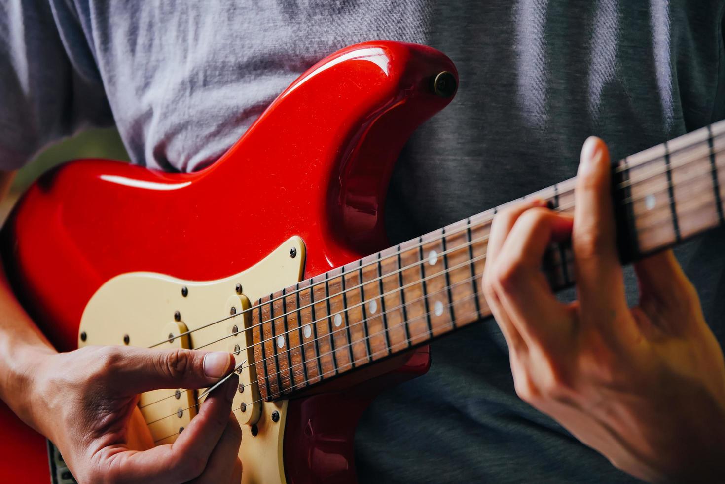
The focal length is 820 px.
Q: Tell me how long the fret seen at (650, 199) is, end to end. [millimeters] No need to be exact. Answer in JSON.
A: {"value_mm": 46}
